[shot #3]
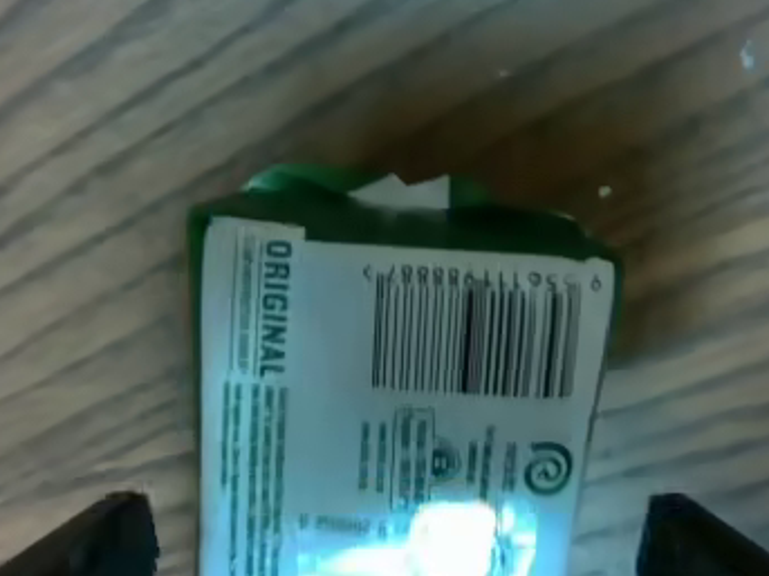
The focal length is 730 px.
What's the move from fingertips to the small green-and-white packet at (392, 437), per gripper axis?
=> right by 0.1cm, up by 1.6cm, back by 0.1cm
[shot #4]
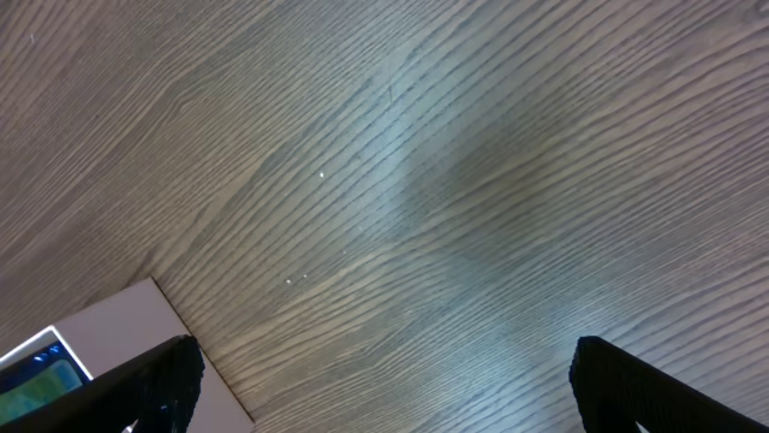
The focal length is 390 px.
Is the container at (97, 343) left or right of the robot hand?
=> left
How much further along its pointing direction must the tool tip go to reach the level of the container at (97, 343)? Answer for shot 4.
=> 16.5cm
